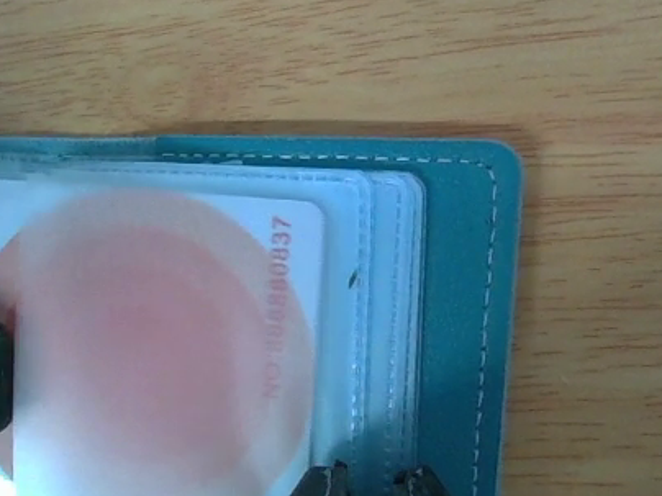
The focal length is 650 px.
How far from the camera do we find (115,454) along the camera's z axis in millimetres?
101

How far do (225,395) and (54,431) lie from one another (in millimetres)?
29

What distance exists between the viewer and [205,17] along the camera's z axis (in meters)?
0.111

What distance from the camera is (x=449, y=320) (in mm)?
91

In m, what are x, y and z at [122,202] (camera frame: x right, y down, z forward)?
(-0.032, -0.007, 0.100)

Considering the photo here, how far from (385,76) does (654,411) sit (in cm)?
6.3

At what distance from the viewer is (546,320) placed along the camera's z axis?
0.301ft

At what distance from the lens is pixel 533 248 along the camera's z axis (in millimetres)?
93

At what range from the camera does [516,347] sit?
9.3 cm

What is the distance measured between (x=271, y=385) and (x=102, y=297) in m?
0.030

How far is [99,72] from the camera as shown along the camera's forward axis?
0.118 metres

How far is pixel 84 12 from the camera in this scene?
11.9 cm

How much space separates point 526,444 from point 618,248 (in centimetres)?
3.2

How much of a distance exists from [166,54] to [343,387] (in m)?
0.064

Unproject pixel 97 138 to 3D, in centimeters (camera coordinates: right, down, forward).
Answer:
(-4.1, -1.9, 11.8)

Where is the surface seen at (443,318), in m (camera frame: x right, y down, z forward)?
(0.016, 0.010, 0.091)

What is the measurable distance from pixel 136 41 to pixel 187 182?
0.033m

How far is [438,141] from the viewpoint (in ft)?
0.304
